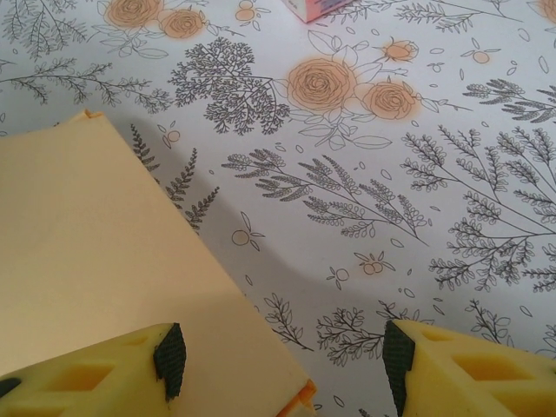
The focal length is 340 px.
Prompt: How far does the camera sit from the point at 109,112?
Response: I'd say 20.2 centimeters.

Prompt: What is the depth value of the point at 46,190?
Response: Around 12.6 centimeters.

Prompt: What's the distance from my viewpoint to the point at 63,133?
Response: Depth: 14.0 centimeters.

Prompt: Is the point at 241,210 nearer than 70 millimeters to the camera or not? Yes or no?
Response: No.

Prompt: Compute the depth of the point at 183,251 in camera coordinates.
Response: It's roughly 12.1 centimeters from the lens.

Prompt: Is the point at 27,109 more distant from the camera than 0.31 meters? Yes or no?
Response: No.

